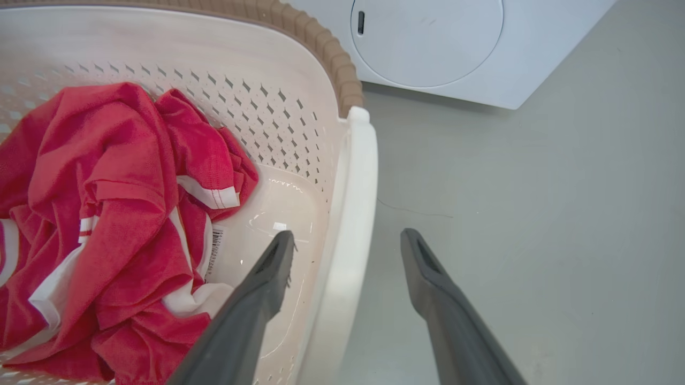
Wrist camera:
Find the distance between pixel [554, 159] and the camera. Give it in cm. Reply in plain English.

By my estimate, pixel [554, 159] is 25.7 cm from the camera.

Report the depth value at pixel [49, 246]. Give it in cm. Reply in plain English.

Looking through the camera, pixel [49, 246] is about 17.7 cm away.

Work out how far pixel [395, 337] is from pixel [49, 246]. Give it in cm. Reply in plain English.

The segment joining pixel [395, 337] and pixel [49, 246] has a length of 26.8 cm.

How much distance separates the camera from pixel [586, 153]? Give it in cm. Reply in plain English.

The camera's distance to pixel [586, 153] comes out to 25.6 cm.

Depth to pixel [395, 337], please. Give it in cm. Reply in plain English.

Looking through the camera, pixel [395, 337] is about 21.7 cm away.

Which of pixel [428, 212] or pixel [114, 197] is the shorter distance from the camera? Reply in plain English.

Comparing how far pixel [428, 212] and pixel [114, 197] are from the camera, the nearer is pixel [114, 197].

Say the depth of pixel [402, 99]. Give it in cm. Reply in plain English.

The camera sees pixel [402, 99] at a depth of 27.0 cm.

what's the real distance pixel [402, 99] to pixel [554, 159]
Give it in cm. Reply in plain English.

Measured in 3D, the distance from pixel [402, 99] to pixel [554, 159] is 16.3 cm.

